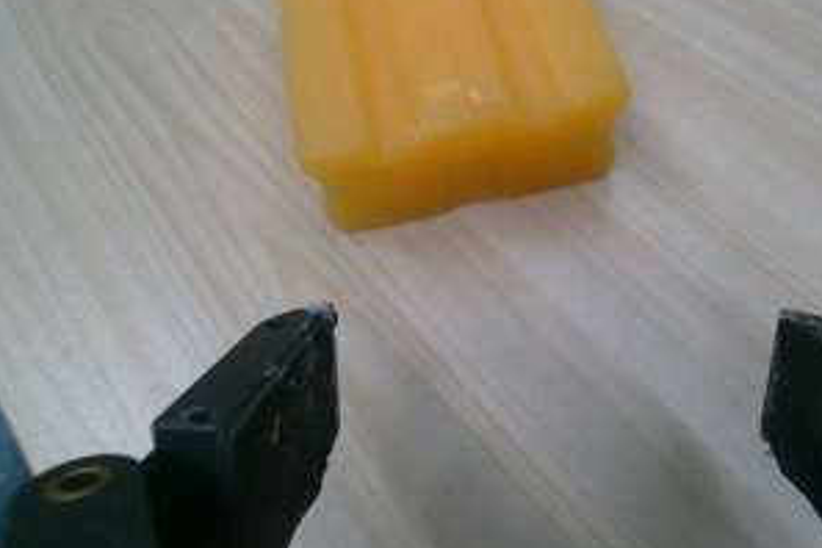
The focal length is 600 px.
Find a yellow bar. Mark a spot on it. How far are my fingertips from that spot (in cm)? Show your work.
Where the fingertips would meet: at (539, 330), depth ≈ 11.2 cm
Yellow bar: at (458, 81), depth ≈ 13.3 cm
Forward = object depth − fingertip depth = 13.3 − 11.2 = 2.1 cm
Right of the fingertips ≈ -1.6 cm
Down from the fingertips ≈ -5.4 cm
Total distance = √(forward² + right² + down²) = √(2.1² + (-1.6)² + (-5.4)²) = 6.0 cm
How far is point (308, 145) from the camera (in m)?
0.13
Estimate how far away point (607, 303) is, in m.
0.14
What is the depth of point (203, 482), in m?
0.06
